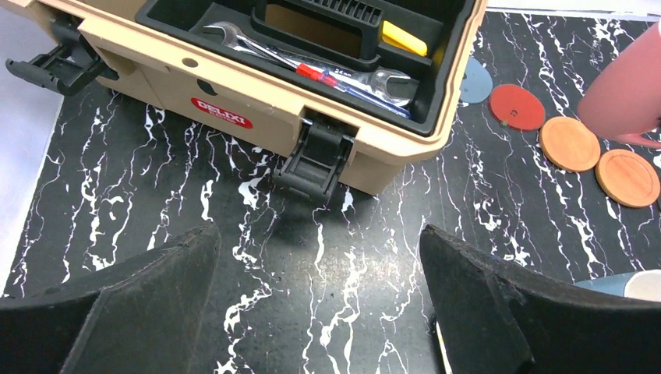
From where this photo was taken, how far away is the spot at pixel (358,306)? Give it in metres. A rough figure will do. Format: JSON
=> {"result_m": 0.39}
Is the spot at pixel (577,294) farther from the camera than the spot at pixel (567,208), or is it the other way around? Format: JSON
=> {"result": "spot at pixel (567,208)"}
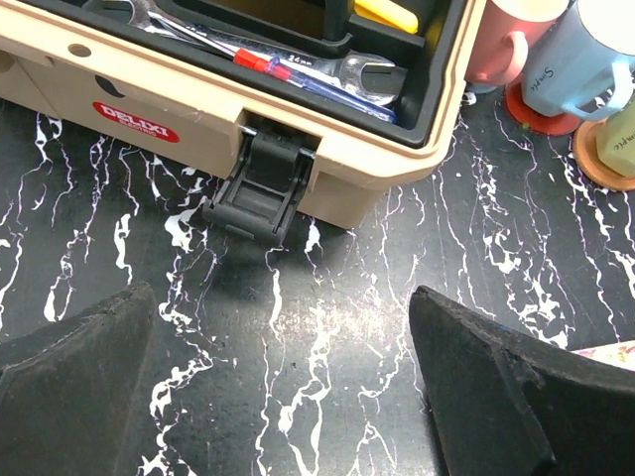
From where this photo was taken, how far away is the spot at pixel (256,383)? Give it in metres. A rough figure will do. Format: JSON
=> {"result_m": 0.36}
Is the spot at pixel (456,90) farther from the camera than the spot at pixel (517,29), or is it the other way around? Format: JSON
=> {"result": "spot at pixel (517,29)"}
